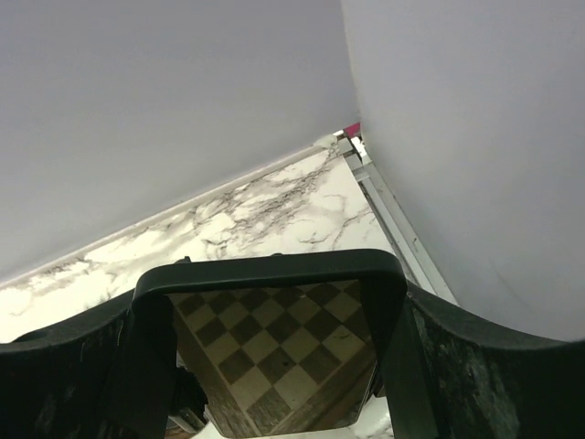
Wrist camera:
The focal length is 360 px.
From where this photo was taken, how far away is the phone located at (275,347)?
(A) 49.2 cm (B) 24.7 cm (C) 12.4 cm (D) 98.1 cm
C
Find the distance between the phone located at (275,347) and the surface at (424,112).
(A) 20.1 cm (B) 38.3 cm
A
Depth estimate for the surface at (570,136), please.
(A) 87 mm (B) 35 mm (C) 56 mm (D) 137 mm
D
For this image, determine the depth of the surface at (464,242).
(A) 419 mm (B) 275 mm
B
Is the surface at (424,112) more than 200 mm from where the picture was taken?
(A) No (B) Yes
B
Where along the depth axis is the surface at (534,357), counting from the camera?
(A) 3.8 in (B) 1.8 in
B
